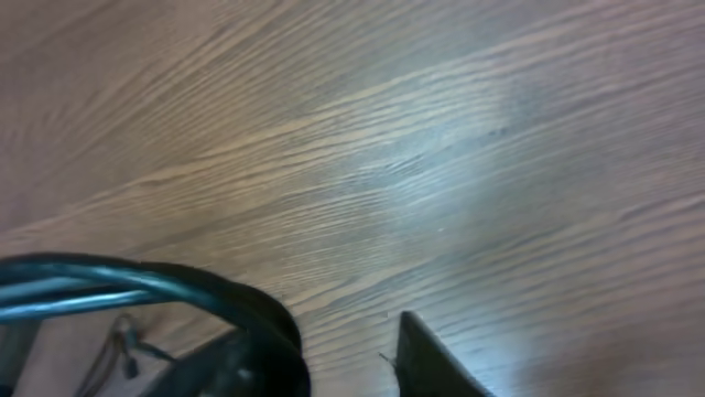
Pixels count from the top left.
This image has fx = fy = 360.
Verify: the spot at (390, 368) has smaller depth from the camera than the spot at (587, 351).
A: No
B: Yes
A

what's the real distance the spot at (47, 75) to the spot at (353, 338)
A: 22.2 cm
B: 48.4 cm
B

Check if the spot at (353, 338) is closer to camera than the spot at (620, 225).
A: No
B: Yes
A

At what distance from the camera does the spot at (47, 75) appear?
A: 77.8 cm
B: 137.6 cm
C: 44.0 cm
C

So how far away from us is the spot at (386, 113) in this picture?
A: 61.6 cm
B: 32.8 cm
B

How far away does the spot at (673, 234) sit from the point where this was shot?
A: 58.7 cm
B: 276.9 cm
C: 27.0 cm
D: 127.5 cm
C

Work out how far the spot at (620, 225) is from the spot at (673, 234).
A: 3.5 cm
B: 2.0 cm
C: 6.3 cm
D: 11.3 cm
A

